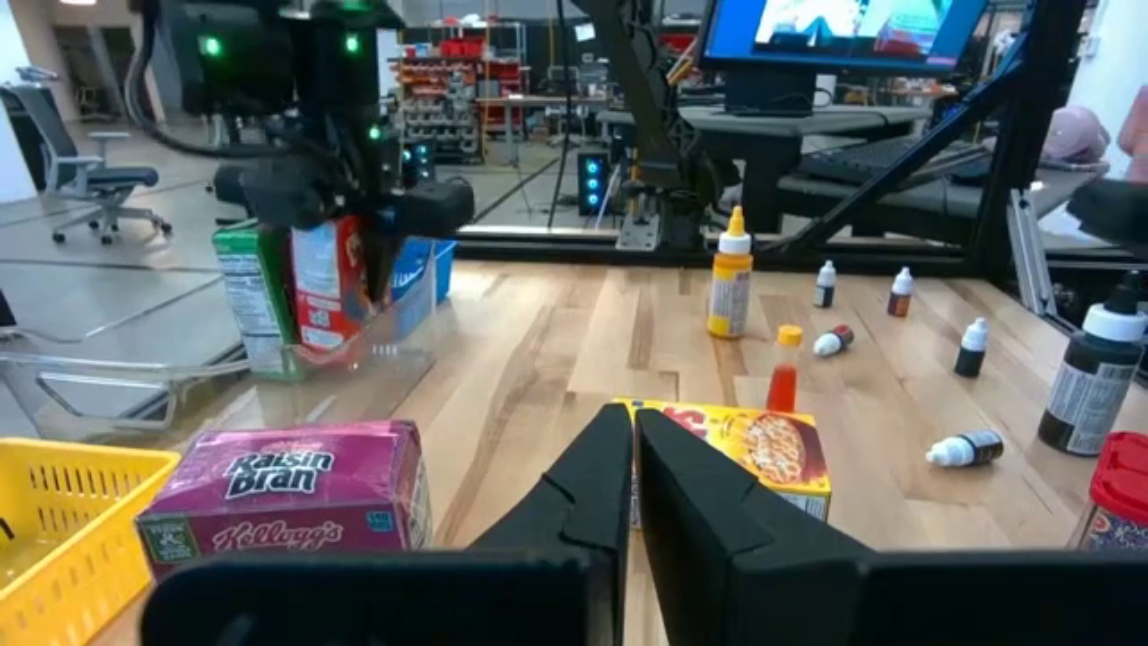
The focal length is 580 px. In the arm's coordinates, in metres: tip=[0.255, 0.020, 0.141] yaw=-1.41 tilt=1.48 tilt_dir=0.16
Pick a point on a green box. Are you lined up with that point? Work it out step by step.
Green box: pixel (253, 295)
Going straight down, the gripper lands: below the picture
Offset right in the picture: about -0.269 m
Offset up in the picture: about 0.328 m
Picture right, in the arm's axes = (cos(yaw), sin(yaw)) = (cos(-1.41), sin(-1.41)) = (0.160, -0.987)
Picture up, in the arm's axes = (-sin(yaw), cos(yaw)) = (0.987, 0.160)
Move = offset right * picture right + offset up * picture up = -0.269 * (0.160, -0.987) + 0.328 * (0.987, 0.160) = (0.281, 0.318) m
Target = tip + move = (0.255, 0.020) + (0.281, 0.318) = (0.536, 0.338) m
Length of the move = sqrt(0.281^2 + 0.318^2) = 0.424 m
Lined up (within 0.02 m)? 0.424 >= 0.02, so no
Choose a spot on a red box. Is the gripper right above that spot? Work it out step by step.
Red box: pixel (325, 286)
Going straight down, the gripper lands: below the picture
Offset right in the picture: about -0.207 m
Offset up in the picture: about 0.321 m
Picture right, in the arm's axes = (cos(yaw), sin(yaw)) = (cos(-1.41), sin(-1.41)) = (0.160, -0.987)
Picture up, in the arm's axes = (-sin(yaw), cos(yaw)) = (0.987, 0.160)
Move = offset right * picture right + offset up * picture up = -0.207 * (0.160, -0.987) + 0.321 * (0.987, 0.160) = (0.284, 0.256) m
Target = tip + move = (0.255, 0.020) + (0.284, 0.256) = (0.539, 0.276) m
Length of the move = sqrt(0.284^2 + 0.256^2) = 0.382 m
Lined up (within 0.02 m)? 0.382 >= 0.02, so no
